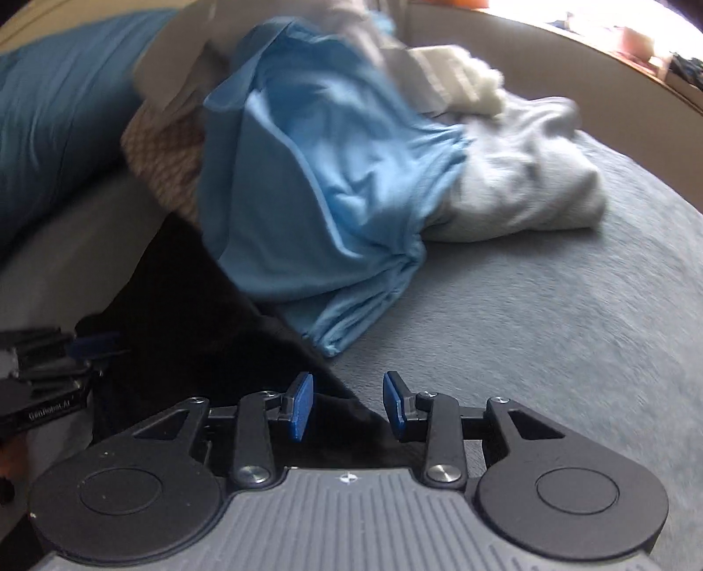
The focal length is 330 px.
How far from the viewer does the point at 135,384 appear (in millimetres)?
200

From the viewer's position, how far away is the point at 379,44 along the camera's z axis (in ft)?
0.847

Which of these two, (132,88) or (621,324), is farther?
(132,88)

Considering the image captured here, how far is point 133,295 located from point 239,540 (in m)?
0.263

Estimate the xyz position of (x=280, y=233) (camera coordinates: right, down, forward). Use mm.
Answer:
(-48, -45, 208)

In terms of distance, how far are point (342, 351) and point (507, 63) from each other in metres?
1.211

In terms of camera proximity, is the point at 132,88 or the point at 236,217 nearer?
the point at 236,217

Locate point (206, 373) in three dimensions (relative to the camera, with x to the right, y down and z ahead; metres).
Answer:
(-0.098, 0.047, 0.200)

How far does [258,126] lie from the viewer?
0.607 ft

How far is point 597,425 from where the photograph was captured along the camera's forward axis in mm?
169

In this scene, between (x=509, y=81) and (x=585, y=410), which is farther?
(x=509, y=81)

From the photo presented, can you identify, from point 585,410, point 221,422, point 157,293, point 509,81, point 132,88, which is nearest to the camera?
point 221,422

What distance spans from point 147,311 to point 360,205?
185 mm

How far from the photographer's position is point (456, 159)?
0.242m

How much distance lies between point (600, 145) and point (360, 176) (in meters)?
0.487

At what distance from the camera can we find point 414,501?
0.166 feet

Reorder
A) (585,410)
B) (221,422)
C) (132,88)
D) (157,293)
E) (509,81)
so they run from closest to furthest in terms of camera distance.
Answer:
(221,422)
(585,410)
(157,293)
(132,88)
(509,81)

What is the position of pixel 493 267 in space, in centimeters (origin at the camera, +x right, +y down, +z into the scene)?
(11.3, -2.8, 25.0)

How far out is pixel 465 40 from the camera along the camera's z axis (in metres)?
0.856

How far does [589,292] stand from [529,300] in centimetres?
6.8

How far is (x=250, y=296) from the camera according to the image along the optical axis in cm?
21.1

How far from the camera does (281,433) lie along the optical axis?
8.6cm

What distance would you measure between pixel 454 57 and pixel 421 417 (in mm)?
425
